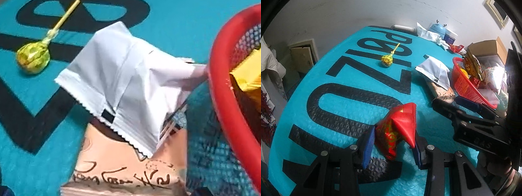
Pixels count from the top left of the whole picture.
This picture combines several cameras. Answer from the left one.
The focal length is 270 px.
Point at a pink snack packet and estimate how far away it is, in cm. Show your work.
Location: (130, 177)
Endpoints: (75, 165), (184, 171)
Apparent size = √((184 - 75)² + (171 - 165)²) = 109 px
Actual size ≈ 5.7 cm
Depth = focal length · actual size / apparent size = 270 · 5.7 / 109 = 14.1 cm
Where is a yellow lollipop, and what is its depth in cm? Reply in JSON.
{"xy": [34, 54], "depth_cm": 21.1}
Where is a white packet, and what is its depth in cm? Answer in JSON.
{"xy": [130, 80], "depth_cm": 13.2}
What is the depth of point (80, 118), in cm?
18.2
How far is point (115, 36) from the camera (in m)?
0.141
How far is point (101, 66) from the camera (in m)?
0.143
